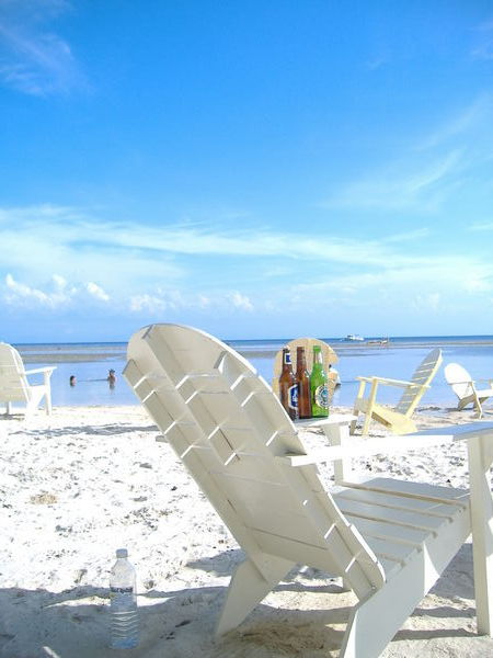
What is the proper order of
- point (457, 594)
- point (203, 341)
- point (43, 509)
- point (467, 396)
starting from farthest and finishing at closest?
1. point (467, 396)
2. point (43, 509)
3. point (457, 594)
4. point (203, 341)

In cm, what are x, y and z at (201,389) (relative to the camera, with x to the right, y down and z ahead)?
(-15, 20, 192)

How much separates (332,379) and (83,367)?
2092 cm

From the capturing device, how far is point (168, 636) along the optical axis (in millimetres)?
2387

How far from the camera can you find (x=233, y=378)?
5.61ft

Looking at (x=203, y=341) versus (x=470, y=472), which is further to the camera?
(x=470, y=472)

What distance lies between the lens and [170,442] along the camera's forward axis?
2248mm

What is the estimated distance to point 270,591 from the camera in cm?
254

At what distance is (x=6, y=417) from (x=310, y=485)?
7881 mm

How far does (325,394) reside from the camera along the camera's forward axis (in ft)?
7.92

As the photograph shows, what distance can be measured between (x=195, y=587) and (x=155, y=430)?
467cm

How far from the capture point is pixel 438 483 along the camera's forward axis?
176 inches

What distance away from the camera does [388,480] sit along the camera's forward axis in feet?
9.33

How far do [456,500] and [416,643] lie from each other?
561mm

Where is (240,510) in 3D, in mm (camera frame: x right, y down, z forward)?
(-23, 694, 2283)

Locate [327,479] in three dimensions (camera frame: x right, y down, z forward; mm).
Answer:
(628, 1175, 4652)

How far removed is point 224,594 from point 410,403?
16.0ft

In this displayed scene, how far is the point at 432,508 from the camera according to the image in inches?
94.4

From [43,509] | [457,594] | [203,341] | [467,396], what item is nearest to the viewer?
[203,341]

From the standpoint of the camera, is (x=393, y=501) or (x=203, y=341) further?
(x=393, y=501)

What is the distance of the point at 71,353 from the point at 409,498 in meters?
39.6

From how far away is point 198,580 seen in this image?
2.91 m

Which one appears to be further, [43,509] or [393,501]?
[43,509]
